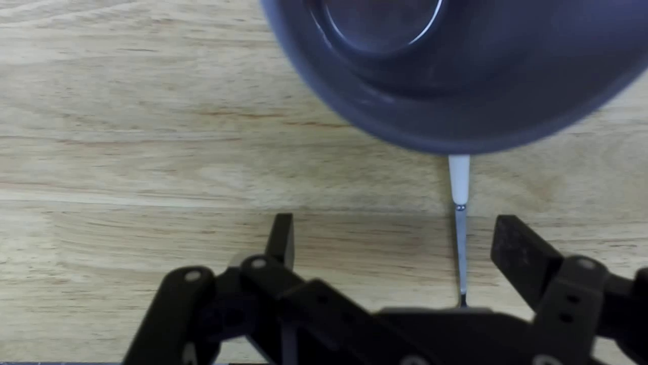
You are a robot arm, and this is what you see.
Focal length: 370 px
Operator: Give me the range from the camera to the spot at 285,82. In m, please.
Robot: The spot at 285,82 has a depth from the camera of 0.195 m.
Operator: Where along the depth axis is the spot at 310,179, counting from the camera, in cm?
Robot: Looking through the camera, the spot at 310,179 is about 21.6 cm away.
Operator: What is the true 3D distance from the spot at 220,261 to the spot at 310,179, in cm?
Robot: distance from the spot at 220,261 to the spot at 310,179 is roughly 8.1 cm
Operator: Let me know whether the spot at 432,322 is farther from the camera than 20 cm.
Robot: no
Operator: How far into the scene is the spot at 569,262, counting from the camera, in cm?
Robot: The spot at 569,262 appears at a camera distance of 11.6 cm.
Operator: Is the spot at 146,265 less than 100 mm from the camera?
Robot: no
